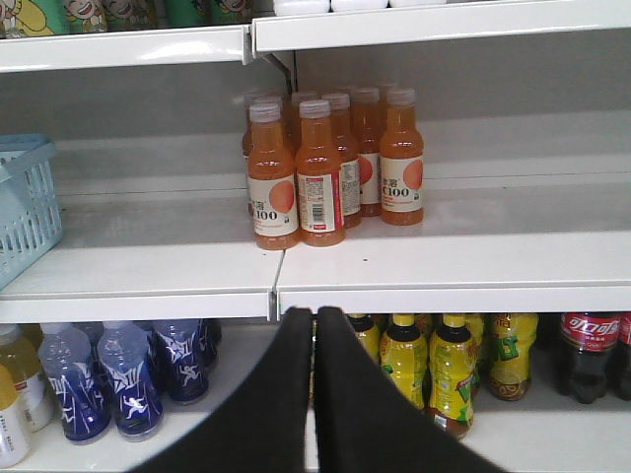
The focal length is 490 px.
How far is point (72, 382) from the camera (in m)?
0.73
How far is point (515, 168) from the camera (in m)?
0.85
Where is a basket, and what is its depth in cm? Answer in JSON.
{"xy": [25, 207], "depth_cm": 66.0}
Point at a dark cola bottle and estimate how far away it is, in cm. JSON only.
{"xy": [589, 356], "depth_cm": 73.1}
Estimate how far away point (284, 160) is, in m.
0.64
